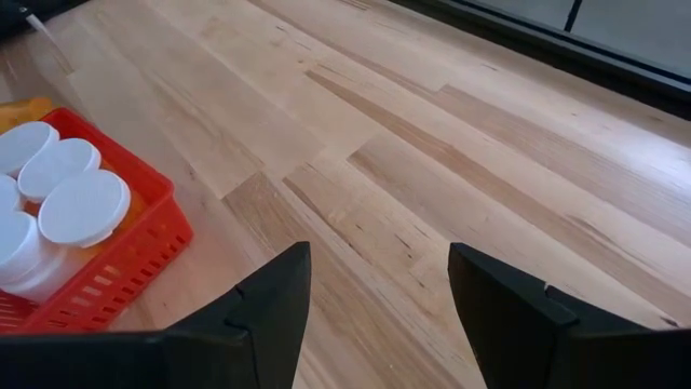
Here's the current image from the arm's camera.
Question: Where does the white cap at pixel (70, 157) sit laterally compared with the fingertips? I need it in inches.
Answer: 7.3 in to the left.

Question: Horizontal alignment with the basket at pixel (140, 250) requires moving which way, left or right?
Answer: Left.

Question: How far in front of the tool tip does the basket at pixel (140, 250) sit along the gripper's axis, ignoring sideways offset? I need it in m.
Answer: Approximately 0.085 m.

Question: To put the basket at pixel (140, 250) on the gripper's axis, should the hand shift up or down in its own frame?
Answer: Down.

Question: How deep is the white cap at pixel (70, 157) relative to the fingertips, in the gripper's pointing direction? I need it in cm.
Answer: Approximately 11.3 cm.

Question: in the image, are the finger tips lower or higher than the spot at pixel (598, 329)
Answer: Higher.

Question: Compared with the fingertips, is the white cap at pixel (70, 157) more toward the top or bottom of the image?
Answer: Top.

